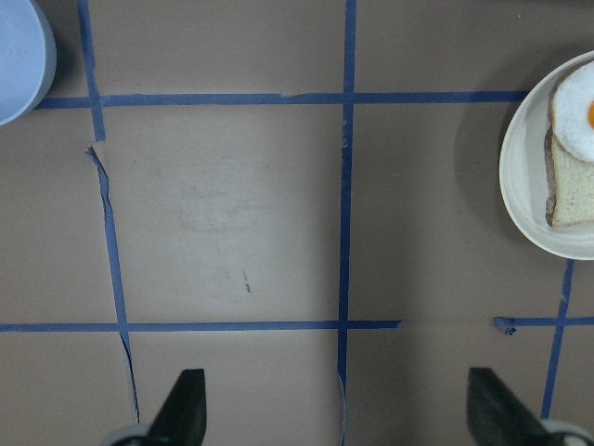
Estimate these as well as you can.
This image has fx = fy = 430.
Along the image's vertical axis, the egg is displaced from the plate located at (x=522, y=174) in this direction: up.
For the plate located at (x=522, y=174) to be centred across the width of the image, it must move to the left.
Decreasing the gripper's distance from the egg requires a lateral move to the right.
